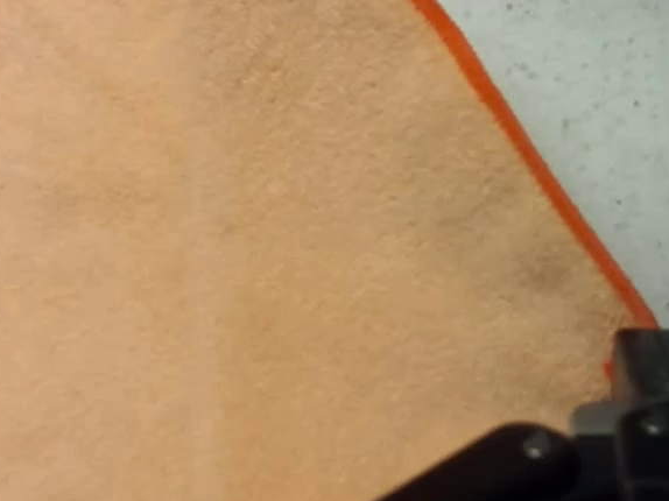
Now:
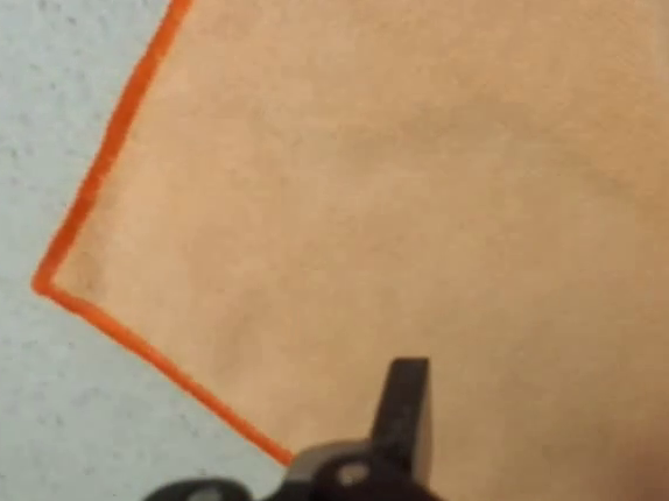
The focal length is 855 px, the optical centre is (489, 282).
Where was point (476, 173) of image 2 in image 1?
[162, 247]
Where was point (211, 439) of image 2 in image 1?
out of view
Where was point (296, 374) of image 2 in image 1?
out of view
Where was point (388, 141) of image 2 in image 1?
[89, 202]
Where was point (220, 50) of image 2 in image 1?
out of view
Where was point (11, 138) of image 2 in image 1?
out of view
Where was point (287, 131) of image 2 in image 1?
out of view
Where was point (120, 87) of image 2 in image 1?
out of view
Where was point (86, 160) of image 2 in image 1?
out of view
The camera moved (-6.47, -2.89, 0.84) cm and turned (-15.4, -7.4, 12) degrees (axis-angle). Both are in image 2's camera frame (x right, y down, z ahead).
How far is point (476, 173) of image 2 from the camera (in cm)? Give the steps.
Same point in image 1: (162, 247)
Lens distortion: small
Without the rotation = (162, 247) rotated by (15.4, 7.4, -12) degrees = (249, 75)
Parallax in x = 249 - 476 = -227 px
Pixels from centre = 249 - 489 = -240 px
Depth = (focal length × move right - pixels from centre × move ahead) / parallax = (855 × (-6.47) - (-240) × 0.84) / (-227) = (-5531.85 - (-201.6)) / (-227) = -5330.25 / (-227) = 23.5 cm
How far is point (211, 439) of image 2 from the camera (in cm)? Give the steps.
Same point in image 1: out of view, so can't triangulate
Estimated depth ≈ 27.3 cm
